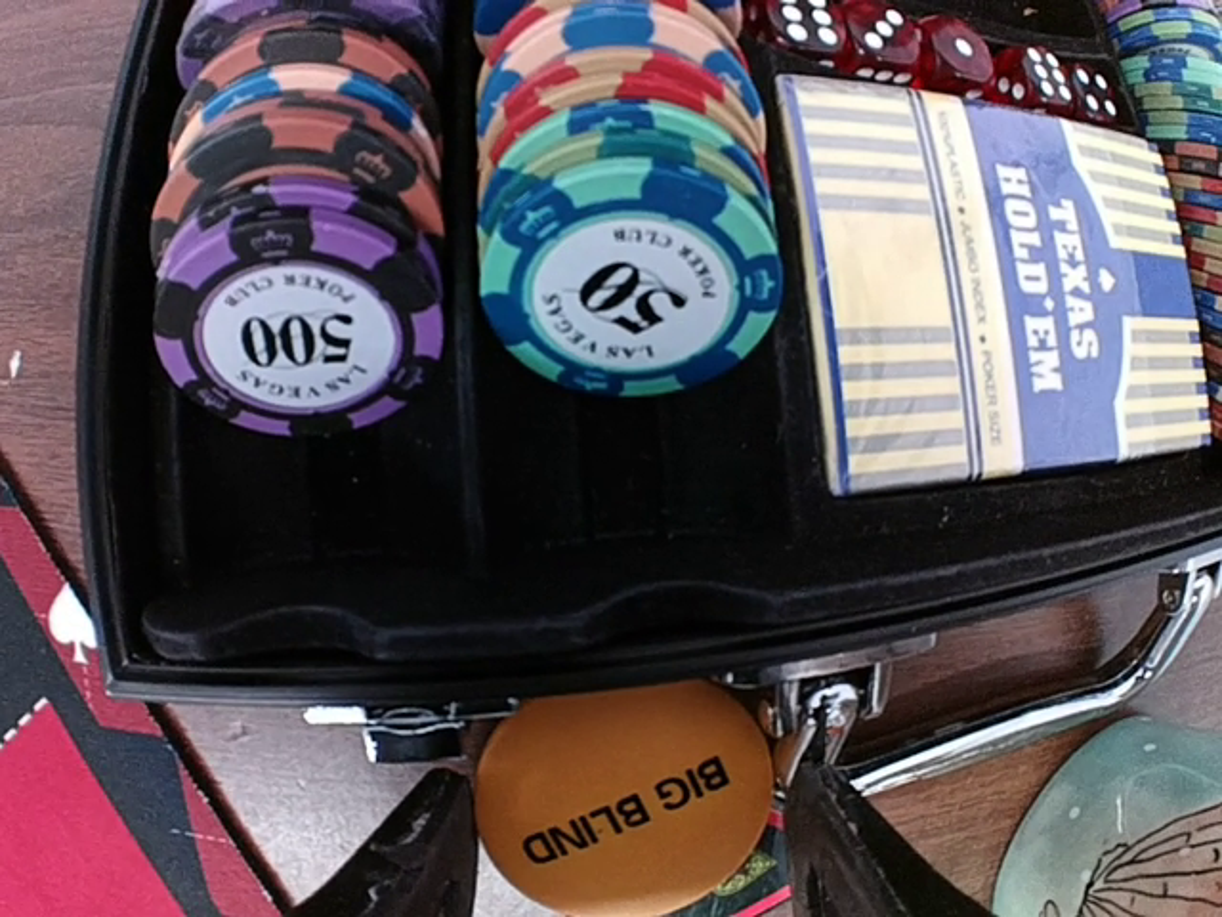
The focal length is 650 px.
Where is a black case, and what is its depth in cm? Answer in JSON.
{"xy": [524, 535], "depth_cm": 9.3}
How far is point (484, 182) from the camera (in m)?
0.079
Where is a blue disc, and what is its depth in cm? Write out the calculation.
Pixel: (631, 277)
Edges: (482, 277), (781, 277)
Span in pixels = 781 − 482 = 299 px
Actual span ≈ 3.9 cm
Distance from the camera = focal length × actual span ÷ span in pixels = 650 × 3.9 ÷ 299 = 8.5 cm
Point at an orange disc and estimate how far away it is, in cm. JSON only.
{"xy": [625, 801], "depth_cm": 9.0}
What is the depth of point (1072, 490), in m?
0.095
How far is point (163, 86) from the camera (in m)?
0.070
